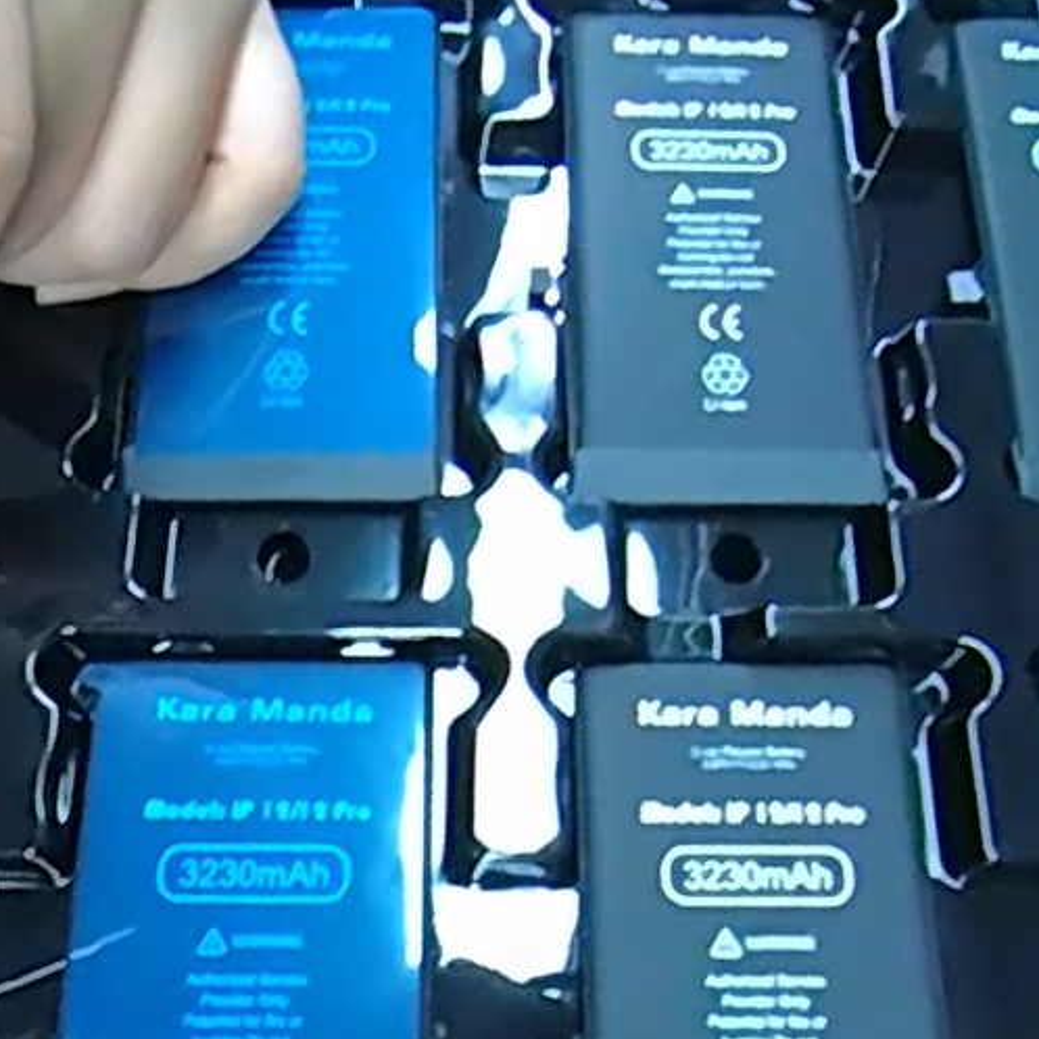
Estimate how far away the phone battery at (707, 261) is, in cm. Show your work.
Edge pixels: (719, 14), (728, 508)
True size ≈ 7.3 cm
Size in the image = √((728 - 719)² + (508 - 14)²) = 494 px
Focal length ≈ 1340 px
Depth = focal length · true size / size in the image = 1340 · 7.3 / 494 = 19.8 cm
